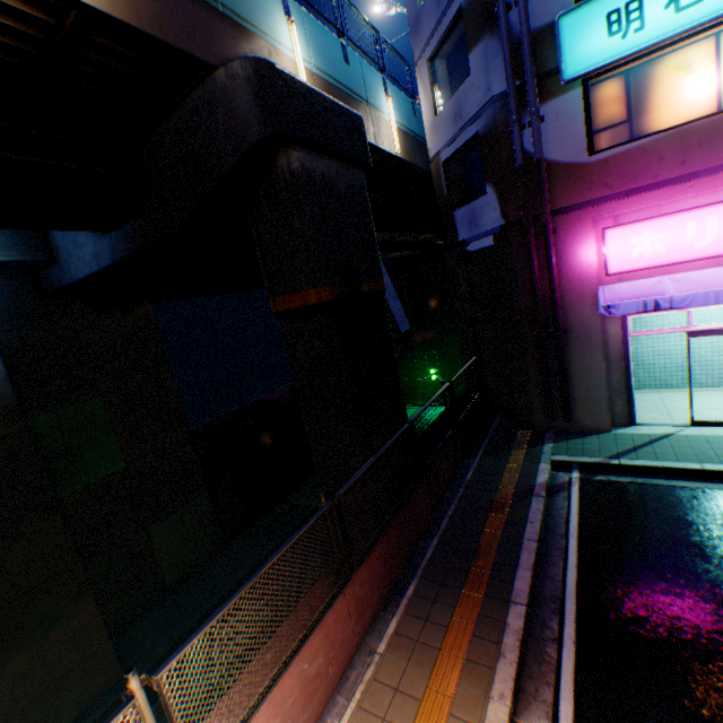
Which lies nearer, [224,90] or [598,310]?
[224,90]

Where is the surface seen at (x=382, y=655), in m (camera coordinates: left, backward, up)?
(-0.28, -4.90, -3.99)

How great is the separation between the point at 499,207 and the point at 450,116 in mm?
3543

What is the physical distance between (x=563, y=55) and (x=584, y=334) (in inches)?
248

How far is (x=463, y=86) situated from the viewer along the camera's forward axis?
984 centimetres

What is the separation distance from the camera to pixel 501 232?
9805 millimetres

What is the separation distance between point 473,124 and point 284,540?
60.5 feet

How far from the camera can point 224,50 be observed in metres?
6.82

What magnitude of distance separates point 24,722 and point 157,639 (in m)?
3.77

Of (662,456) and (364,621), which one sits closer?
(364,621)

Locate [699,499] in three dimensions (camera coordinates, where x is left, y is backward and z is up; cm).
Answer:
(-634, -677, -259)

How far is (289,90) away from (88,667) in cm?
1725

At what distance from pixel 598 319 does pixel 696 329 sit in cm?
201

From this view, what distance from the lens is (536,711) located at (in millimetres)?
4113

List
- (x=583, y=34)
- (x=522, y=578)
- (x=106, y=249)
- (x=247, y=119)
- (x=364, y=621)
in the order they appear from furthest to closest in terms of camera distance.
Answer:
(x=106, y=249), (x=583, y=34), (x=247, y=119), (x=522, y=578), (x=364, y=621)

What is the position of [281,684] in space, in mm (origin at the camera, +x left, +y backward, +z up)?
(848, -3848, -3433)

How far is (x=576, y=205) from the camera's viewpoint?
28.2 ft

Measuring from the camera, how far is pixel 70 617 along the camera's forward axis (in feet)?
36.8

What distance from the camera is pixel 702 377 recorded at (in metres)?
10.9

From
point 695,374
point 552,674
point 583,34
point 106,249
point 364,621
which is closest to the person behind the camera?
point 552,674

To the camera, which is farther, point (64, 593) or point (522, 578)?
point (64, 593)

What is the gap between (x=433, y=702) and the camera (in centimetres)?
423

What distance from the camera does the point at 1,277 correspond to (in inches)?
477
